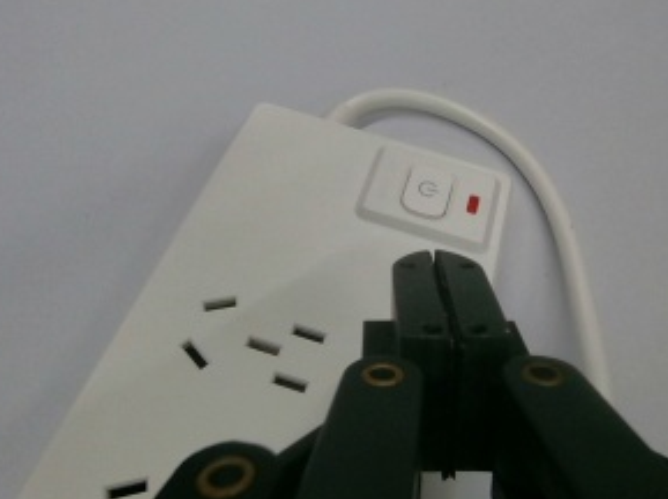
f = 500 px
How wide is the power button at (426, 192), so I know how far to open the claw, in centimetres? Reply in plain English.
To grasp the power button at (426, 192), the gripper must open about 1.3 centimetres.
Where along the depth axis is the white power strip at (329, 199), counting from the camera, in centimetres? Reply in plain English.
In this image, the depth of the white power strip at (329, 199) is roughly 14.3 centimetres.
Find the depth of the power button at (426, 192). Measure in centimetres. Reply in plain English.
From where the picture was taken, the power button at (426, 192) is about 14.6 centimetres away.
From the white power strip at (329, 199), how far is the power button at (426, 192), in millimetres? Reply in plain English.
The distance of the white power strip at (329, 199) from the power button at (426, 192) is about 28 millimetres.
